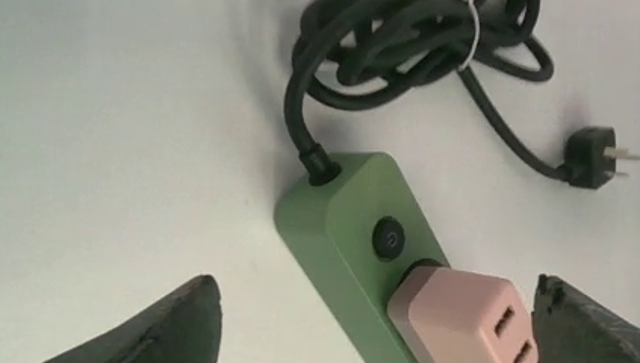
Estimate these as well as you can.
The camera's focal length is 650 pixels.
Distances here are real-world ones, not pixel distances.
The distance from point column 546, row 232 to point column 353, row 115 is 0.168 m.
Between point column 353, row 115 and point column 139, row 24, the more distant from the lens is point column 353, row 115.
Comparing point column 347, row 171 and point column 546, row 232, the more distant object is point column 546, row 232.
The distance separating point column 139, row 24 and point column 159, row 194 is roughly 0.056 m.
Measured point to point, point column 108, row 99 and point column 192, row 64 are 0.033 m apart.
